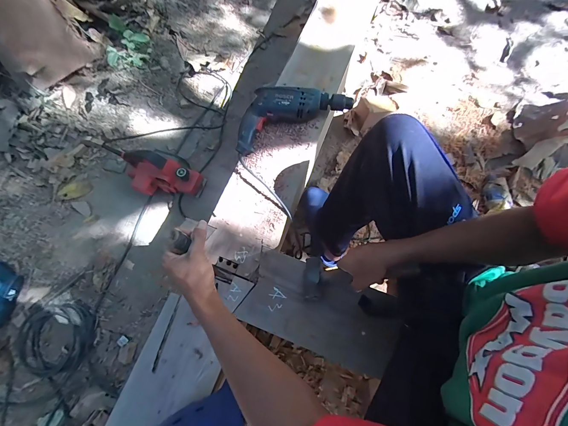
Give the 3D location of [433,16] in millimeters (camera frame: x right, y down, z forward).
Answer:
(637, -836, 1180)

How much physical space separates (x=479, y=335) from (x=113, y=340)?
935mm

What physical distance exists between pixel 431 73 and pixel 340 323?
105.1 cm

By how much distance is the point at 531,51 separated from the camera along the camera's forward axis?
1.120 meters

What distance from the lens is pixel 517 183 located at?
96.0 cm

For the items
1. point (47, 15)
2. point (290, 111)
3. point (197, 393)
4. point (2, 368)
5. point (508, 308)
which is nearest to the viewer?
point (508, 308)

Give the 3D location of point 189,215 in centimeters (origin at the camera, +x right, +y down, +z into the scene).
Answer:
(-32.3, 0.8, 95.0)

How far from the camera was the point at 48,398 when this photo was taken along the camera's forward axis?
78.5 cm

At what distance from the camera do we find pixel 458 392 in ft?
0.962

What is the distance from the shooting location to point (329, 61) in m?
0.787

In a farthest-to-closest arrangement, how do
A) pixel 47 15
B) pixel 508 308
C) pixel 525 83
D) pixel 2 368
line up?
1. pixel 525 83
2. pixel 47 15
3. pixel 2 368
4. pixel 508 308

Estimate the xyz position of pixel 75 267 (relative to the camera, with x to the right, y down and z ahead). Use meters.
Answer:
(-0.671, 0.175, 0.893)

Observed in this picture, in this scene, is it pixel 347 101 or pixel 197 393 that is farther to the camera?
pixel 347 101

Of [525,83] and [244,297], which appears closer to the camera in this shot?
[244,297]

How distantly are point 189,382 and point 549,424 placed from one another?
560 mm

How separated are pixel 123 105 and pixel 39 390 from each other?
3.126ft

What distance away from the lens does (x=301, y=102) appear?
68.5 cm

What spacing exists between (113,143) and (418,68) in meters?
1.209

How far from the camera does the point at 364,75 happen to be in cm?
110.5

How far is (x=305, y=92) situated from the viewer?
0.688 m

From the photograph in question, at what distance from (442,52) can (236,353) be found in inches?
52.43

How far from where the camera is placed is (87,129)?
1.033m

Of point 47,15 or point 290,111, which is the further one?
point 47,15
